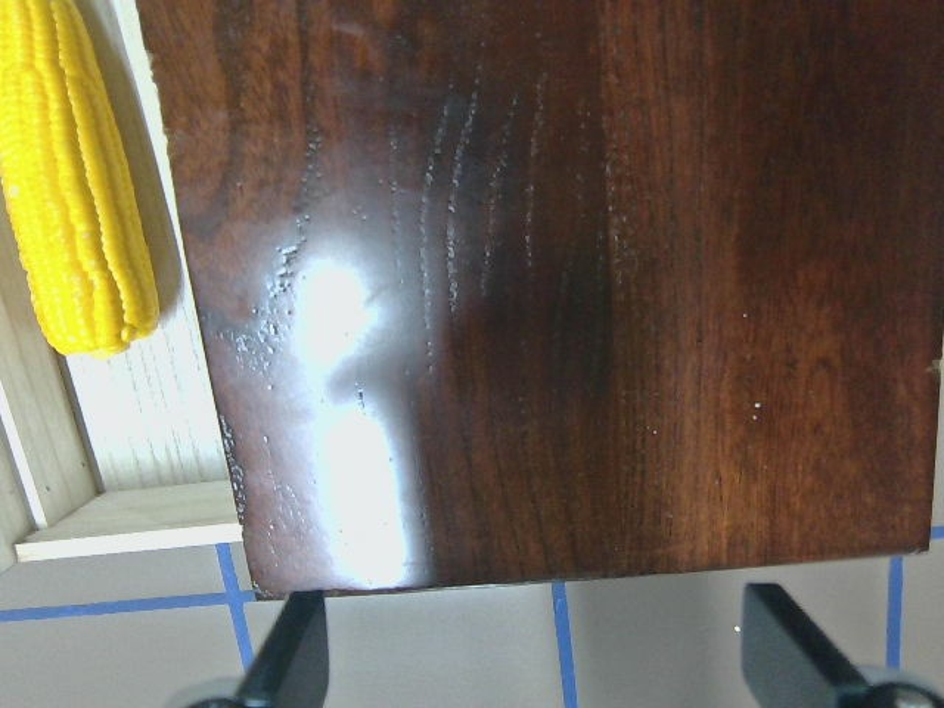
The end effector points straight at the corn @ [74, 192] after shifting 18 cm to the left and 11 cm up.
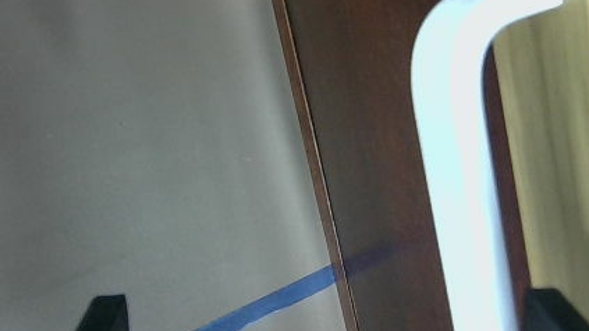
The end effector points straight at the white loop handle @ [462, 199] after shifting 3 cm to the right and 4 cm up.
